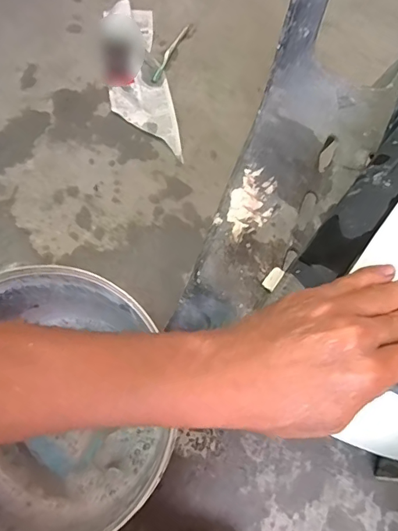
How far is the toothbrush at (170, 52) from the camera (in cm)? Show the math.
Opposite edges: (187, 25), (152, 82)
Actual size across the view ≈ 14.9 cm
Apparent size = sqrt((187 - 152)^2 + (82 - 25)^2) = 67 px
Focal length ≈ 450 px
Depth = focal length * actual size / apparent size = 450 * 14.9 / 67 = 100.1 cm
